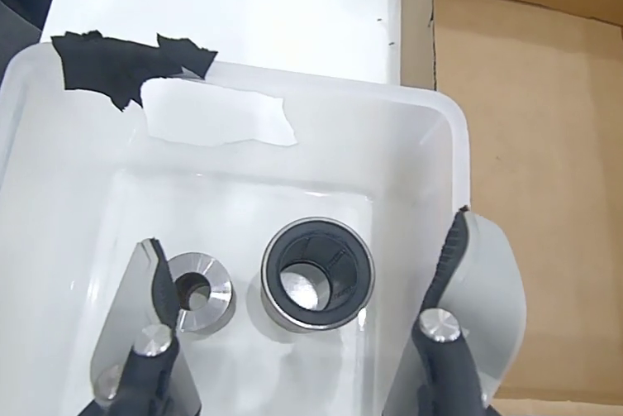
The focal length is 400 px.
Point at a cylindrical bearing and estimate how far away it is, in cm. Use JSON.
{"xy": [316, 286], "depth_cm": 24.1}
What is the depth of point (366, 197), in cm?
26.3
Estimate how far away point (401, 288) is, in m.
0.211
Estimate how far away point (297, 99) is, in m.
0.180
